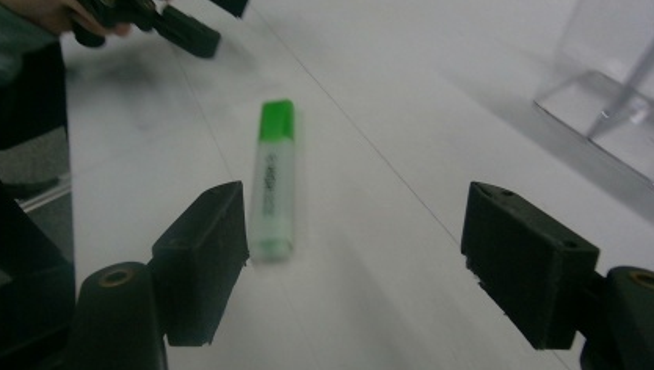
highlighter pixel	x=273, y=177
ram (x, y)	Not in view.
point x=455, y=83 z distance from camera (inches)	10.0
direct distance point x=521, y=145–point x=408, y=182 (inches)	3.0
